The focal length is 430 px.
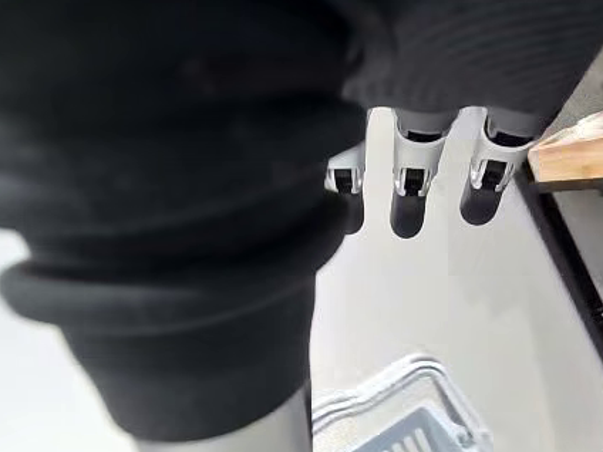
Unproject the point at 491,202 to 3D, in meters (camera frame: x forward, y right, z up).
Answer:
(0.183, 0.083, 0.010)

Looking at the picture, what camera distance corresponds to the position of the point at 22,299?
0.212 feet

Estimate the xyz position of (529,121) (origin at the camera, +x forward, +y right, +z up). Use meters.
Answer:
(0.105, 0.057, 0.026)

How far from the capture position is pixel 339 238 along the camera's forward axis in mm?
73

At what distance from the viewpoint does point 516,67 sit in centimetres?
7.7

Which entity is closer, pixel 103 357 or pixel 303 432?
pixel 103 357

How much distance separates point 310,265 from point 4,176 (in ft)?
0.136

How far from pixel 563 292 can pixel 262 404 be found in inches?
34.80

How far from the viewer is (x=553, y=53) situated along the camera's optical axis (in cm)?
7.4

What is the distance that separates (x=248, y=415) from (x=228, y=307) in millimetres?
23

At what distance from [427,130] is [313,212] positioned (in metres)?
0.100

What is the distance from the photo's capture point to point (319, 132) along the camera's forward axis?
65 mm

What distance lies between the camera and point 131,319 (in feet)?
0.205

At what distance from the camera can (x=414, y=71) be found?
3.07 inches

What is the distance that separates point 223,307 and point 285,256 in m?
0.012

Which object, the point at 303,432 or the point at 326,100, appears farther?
the point at 303,432

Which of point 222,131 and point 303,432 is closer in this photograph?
point 222,131

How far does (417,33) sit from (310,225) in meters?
0.034

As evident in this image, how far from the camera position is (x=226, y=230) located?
0.208 feet

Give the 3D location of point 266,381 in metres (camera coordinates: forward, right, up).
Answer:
(0.073, -0.006, -0.027)

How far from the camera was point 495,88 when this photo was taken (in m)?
0.083
